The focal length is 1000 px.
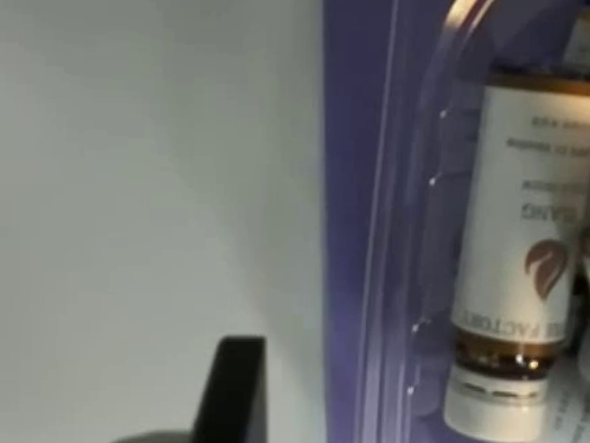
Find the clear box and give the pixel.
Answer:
[394, 178]

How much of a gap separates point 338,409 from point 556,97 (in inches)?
4.42

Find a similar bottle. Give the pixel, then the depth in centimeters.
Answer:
(525, 218), 19.6 centimeters

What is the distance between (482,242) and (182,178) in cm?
10.5

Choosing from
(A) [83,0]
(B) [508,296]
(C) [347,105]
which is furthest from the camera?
(A) [83,0]

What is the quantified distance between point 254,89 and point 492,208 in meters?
0.091

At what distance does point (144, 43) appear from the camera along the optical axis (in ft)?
0.914

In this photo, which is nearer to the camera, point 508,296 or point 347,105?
point 508,296

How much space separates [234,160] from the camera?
10.72 inches

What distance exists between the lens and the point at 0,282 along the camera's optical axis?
306 mm

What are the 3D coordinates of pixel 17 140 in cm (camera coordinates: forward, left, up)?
(29.8, 8.0, 2.3)

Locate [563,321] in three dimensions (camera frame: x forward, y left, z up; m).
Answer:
(0.204, -0.056, -0.021)

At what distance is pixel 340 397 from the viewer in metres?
0.266

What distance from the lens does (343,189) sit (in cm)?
25.9

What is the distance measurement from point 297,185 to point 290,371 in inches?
2.00

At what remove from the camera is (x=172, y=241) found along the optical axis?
28.3 cm

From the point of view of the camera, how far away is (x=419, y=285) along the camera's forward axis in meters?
0.245

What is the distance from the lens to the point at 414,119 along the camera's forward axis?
0.240 meters
